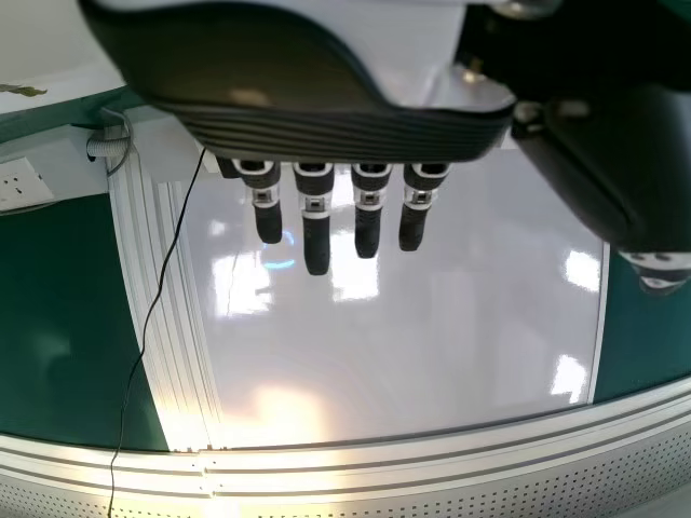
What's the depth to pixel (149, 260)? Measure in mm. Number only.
476
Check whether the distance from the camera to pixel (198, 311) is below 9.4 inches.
no
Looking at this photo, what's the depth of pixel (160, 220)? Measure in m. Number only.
0.467
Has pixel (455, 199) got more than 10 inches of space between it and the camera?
yes
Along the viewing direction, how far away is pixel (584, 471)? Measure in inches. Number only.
22.4
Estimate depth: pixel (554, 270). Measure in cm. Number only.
50.0
